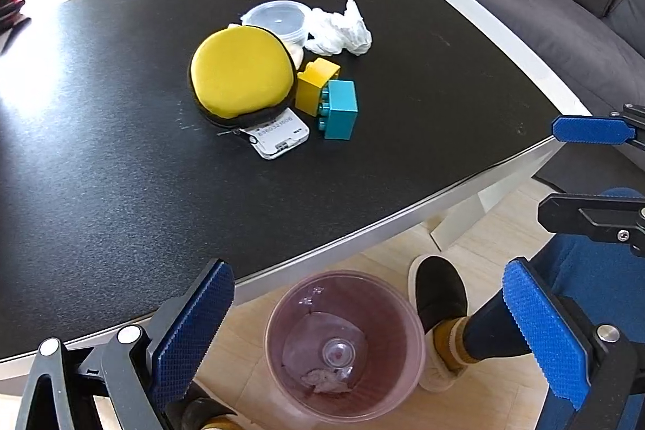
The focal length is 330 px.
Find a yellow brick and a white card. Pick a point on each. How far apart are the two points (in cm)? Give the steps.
Yellow brick: pixel (316, 87), depth ≈ 22.7 cm
White card: pixel (278, 135), depth ≈ 22.2 cm
Offset across the image ≈ 4.3 cm
Depth offset = 22.7 − 22.2 = 0.5 cm
Distance = √(offset across the image² + depth offset²) = √(4.3² + 0.5²) = 4.3 cm
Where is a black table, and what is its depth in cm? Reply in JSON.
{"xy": [93, 184], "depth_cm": 17.0}
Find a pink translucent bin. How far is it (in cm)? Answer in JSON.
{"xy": [272, 346], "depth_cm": 36.2}
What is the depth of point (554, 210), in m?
0.12
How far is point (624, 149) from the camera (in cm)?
67.5
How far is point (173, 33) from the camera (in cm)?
27.0
